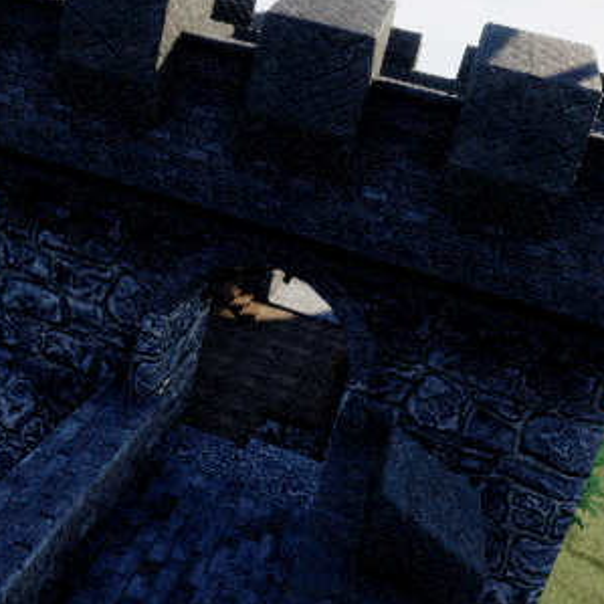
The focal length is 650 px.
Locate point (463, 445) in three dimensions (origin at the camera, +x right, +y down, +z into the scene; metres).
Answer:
(2.26, 1.90, 9.56)

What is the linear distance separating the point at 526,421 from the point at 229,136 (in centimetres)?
556

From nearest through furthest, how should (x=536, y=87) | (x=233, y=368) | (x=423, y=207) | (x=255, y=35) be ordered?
1. (x=536, y=87)
2. (x=423, y=207)
3. (x=233, y=368)
4. (x=255, y=35)

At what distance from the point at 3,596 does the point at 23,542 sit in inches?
24.5

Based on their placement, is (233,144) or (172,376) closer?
(233,144)

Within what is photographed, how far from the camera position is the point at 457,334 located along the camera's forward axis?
29.5 feet

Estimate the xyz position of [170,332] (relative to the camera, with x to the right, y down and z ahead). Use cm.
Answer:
(-201, 38, 1017)

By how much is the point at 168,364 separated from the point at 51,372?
74.3 inches

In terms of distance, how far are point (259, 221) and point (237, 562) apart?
15.0ft

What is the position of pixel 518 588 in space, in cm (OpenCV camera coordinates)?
(310, 396, 1018)

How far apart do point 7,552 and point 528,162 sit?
6.97 m

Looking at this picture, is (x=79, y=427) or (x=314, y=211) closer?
(x=314, y=211)

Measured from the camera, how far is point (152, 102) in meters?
7.83

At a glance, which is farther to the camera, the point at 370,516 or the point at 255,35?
the point at 255,35

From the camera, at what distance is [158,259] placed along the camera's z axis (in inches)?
377

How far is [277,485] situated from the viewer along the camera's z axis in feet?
38.4

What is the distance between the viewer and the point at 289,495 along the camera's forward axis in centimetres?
1154

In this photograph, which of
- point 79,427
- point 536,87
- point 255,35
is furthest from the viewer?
point 255,35

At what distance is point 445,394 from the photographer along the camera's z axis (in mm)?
9350

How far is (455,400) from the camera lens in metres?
9.35

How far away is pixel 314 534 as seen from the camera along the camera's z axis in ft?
25.4

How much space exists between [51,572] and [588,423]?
6920 millimetres

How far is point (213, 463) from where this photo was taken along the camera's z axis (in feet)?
38.6
